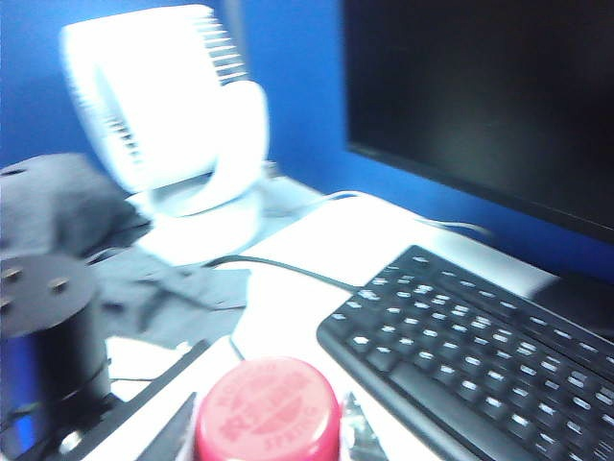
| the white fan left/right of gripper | left |
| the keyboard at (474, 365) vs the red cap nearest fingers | the red cap |
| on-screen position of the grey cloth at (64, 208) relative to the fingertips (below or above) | above |
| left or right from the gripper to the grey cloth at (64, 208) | left |
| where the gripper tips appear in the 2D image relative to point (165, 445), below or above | above |
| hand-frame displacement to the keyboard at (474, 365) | right: 13.0 cm, down: 18.4 cm and forward: 17.3 cm |
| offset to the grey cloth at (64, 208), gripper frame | left: 24.7 cm, down: 13.2 cm and forward: 32.0 cm |
